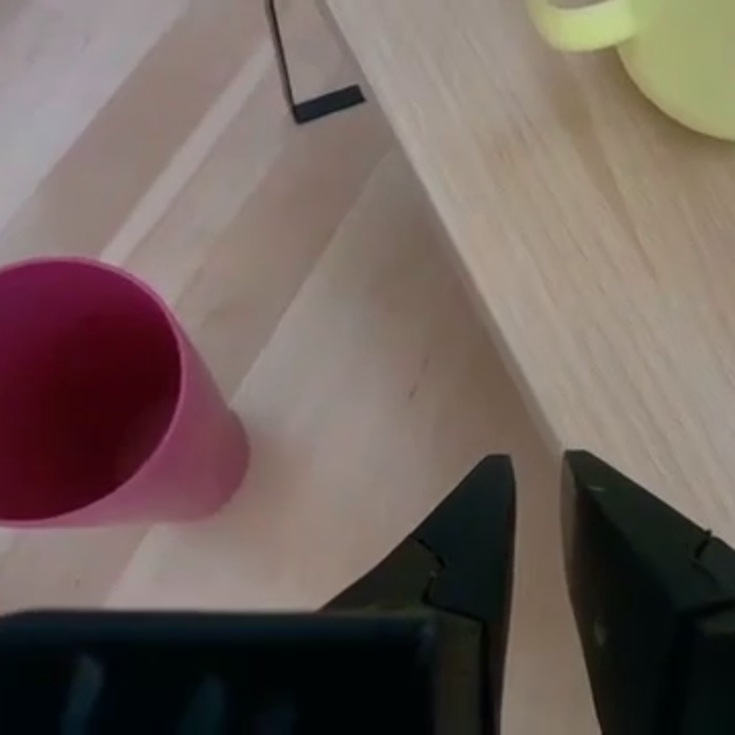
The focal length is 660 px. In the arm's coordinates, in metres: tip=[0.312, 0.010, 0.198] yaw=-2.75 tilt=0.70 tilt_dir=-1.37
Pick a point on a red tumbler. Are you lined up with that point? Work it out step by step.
Red tumbler: pixel (66, 427)
Going straight down, the gripper lands at: (467, 530)
Gap right in the image ~ -0.141 m
Gap up in the image ~ 0.045 m
Image right, in the arm's axes = (cos(yaw), sin(yaw)) = (cos(-2.75), sin(-2.75)) = (-0.924, -0.382)
Image up, in the arm's axes = (-sin(yaw), cos(yaw)) = (0.382, -0.924)
Move = gap right * image right + gap up * image up = -0.141 * (-0.924, -0.382) + 0.045 * (0.382, -0.924) = (0.147, 0.012) m
Target = tip + move = (0.312, 0.010) + (0.147, 0.012) = (0.459, 0.022) m
Length of the move = sqrt(0.147**2 + 0.012**2) = 0.147 m
Lined up (within 0.02 m)? 0.147 >= 0.02, so no
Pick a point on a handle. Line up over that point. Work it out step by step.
Handle: pixel (574, 37)
Going straight down, the gripper lands at: (467, 530)
Gap right in the image ~ 0.025 m
Gap up in the image ~ 0.131 m
Image right, in the arm's axes = (cos(yaw), sin(yaw)) = (cos(-2.75), sin(-2.75)) = (-0.924, -0.382)
Image up, in the arm's axes = (-sin(yaw), cos(yaw)) = (0.382, -0.924)
Move = gap right * image right + gap up * image up = 0.025 * (-0.924, -0.382) + 0.131 * (0.382, -0.924) = (0.027, -0.131) m
Target = tip + move = (0.312, 0.010) + (0.027, -0.131) = (0.339, -0.121) m
Length of the move = sqrt(0.027**2 + (-0.131)**2) = 0.134 m
Already lined up (within 0.02 m)? 0.134 >= 0.02, so no
